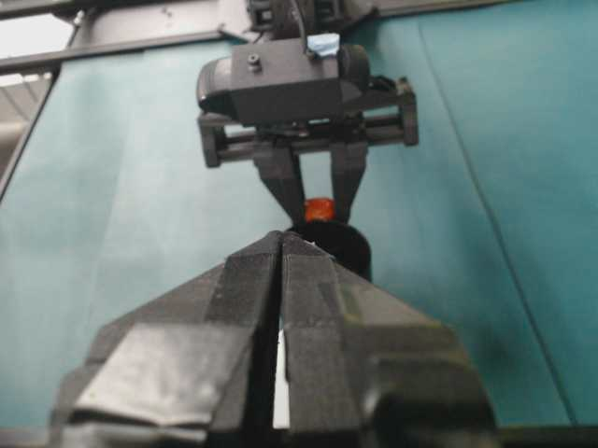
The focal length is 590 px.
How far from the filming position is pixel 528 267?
17.81 inches

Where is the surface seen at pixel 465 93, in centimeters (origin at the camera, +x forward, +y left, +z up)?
(63.1, -16.8, 17.2)

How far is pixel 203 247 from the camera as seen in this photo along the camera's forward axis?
0.51m

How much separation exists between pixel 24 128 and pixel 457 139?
1.660 feet

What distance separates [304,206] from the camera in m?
0.41

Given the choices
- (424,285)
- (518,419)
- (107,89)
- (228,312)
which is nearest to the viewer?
(228,312)

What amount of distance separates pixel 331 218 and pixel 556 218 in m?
0.20

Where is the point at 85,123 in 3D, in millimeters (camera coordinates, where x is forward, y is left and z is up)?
(673, 261, 149)

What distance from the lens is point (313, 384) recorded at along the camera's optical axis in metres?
0.06

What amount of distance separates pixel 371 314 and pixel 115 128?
0.65 m

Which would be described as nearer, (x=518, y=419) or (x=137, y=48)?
(x=518, y=419)

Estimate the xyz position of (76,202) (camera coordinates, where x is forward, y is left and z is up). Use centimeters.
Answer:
(57.3, 23.1, 4.9)

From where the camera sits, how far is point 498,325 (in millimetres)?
418

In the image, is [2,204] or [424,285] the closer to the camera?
[424,285]

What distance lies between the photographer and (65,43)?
838 mm

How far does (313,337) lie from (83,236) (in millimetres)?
508

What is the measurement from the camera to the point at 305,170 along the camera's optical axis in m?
0.57

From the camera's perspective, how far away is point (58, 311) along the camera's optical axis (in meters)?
0.47

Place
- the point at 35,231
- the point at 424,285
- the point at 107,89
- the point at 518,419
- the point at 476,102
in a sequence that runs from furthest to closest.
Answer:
the point at 107,89 → the point at 476,102 → the point at 35,231 → the point at 424,285 → the point at 518,419

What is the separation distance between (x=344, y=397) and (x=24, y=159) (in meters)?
0.67

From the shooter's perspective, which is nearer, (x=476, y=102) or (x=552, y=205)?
(x=552, y=205)

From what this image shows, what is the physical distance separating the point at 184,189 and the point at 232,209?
2.46 inches

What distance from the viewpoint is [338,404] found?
2.39 inches
